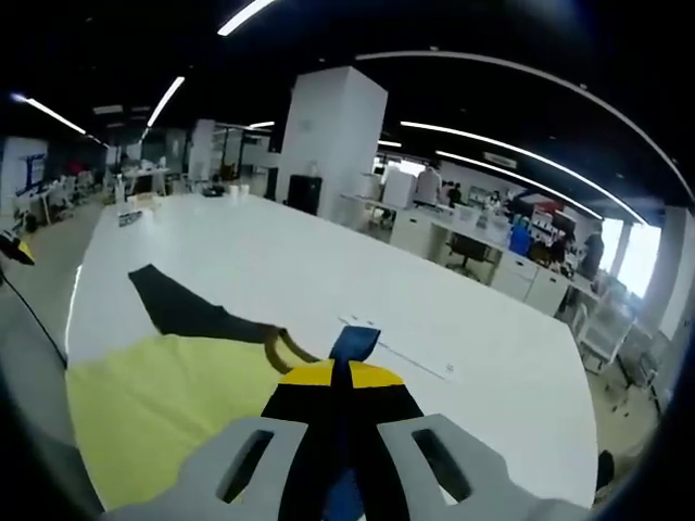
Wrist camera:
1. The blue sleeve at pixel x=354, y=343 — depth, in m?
0.14 meters.
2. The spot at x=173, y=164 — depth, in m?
4.47 meters.
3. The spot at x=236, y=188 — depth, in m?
1.48 meters.
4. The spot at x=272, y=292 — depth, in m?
0.53 meters.
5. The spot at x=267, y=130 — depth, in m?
5.57 meters.
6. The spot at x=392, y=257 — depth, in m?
0.91 meters.
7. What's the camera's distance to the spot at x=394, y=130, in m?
5.61 meters.
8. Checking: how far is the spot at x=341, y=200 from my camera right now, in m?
3.11 meters.
